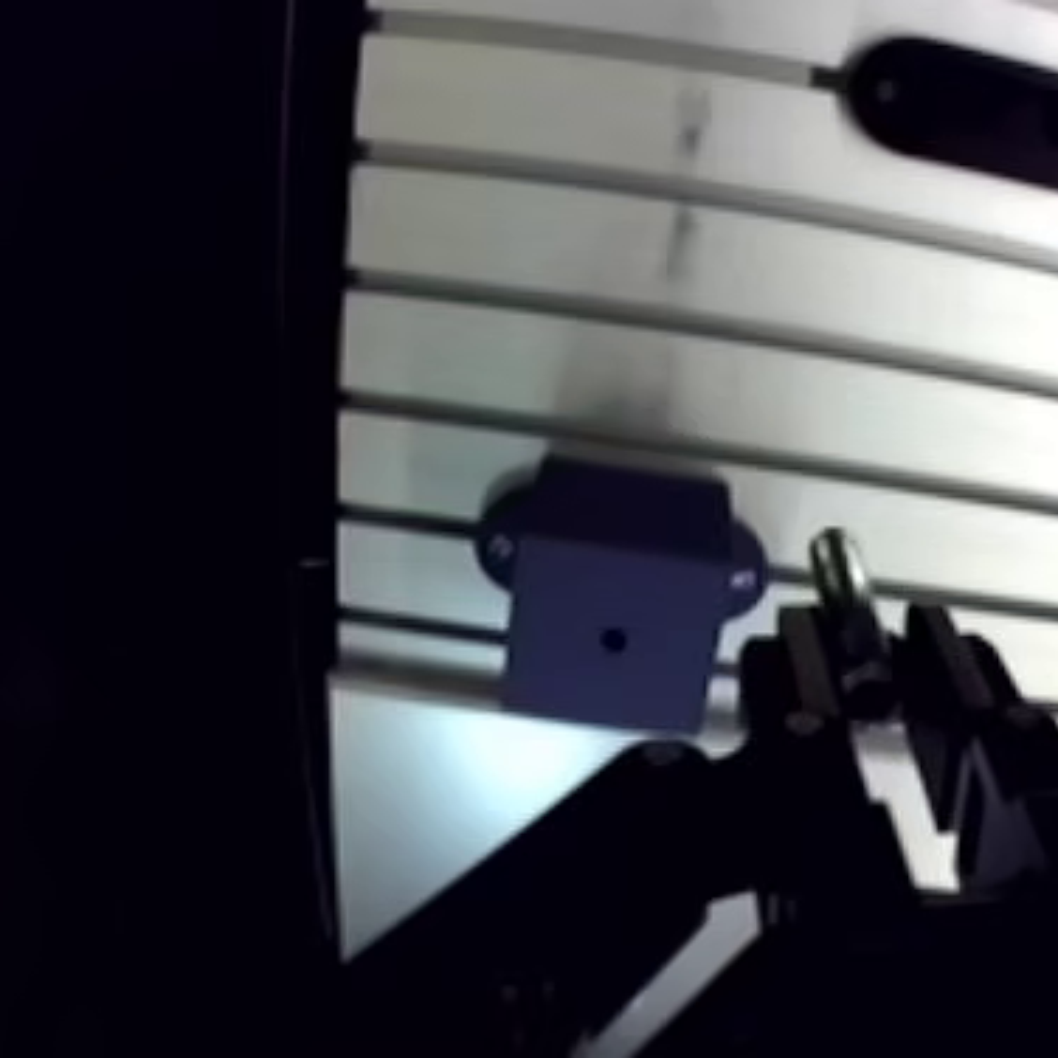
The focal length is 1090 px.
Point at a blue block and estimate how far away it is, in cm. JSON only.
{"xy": [609, 606], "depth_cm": 37.3}
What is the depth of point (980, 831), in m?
0.133
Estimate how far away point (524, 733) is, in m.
0.470
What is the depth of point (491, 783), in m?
0.483
